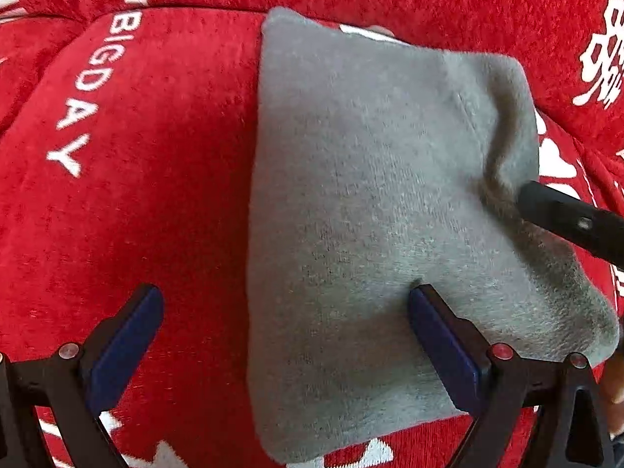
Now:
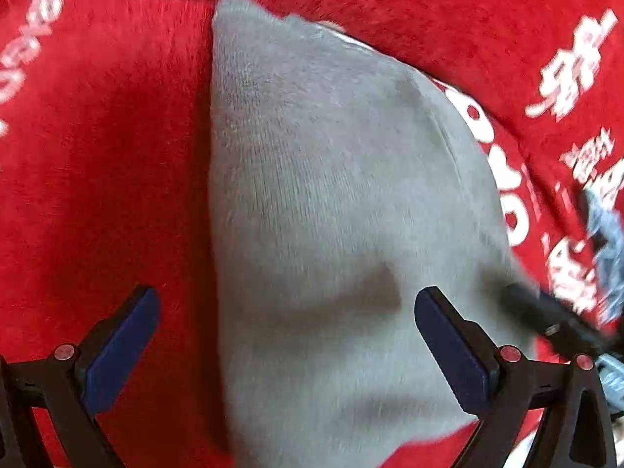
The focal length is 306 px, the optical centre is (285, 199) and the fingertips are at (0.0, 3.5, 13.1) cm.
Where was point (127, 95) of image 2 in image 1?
[199, 93]
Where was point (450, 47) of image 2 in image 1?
[488, 39]
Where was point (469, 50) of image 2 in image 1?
[506, 40]
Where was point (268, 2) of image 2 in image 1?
[322, 11]
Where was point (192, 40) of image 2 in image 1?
[259, 43]
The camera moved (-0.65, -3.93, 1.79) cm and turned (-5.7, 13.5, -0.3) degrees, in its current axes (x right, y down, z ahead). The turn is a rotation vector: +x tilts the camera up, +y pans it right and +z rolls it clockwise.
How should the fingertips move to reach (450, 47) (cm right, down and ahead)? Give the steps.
Match in image 1: (488, 39)
Lens distortion: too large to triangulate
Depth ≈ 23.0 cm
Right of the camera ≈ 15.5 cm
Down from the camera ≈ -14.2 cm
Offset = (right, down, depth) - fingertips = (15.5, -14.2, 23.0) - (0.0, 3.5, 13.1) = (15.5, -17.7, 9.9) cm
Between the fingers? no
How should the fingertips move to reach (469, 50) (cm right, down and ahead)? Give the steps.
Match in image 1: (506, 40)
Lens distortion: too large to triangulate
Depth ≈ 22.8 cm
Right of the camera ≈ 17.6 cm
Down from the camera ≈ -14.2 cm
Offset = (right, down, depth) - fingertips = (17.6, -14.2, 22.8) - (0.0, 3.5, 13.1) = (17.6, -17.7, 9.7) cm
Between the fingers? no
